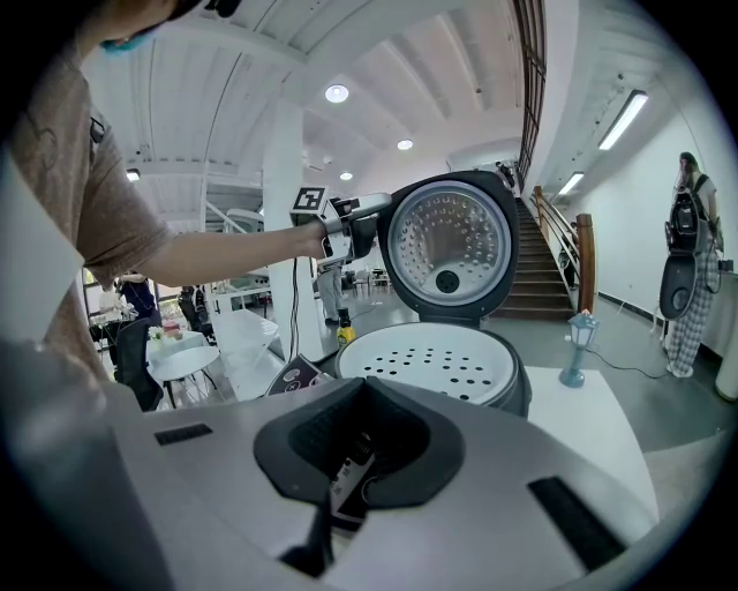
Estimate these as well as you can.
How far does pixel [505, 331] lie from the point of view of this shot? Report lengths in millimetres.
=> 1623 millimetres
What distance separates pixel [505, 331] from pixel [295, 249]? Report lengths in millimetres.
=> 2191 millimetres
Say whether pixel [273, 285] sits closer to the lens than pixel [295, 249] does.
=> No
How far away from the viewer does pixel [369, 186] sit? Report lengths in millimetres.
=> 6974 millimetres
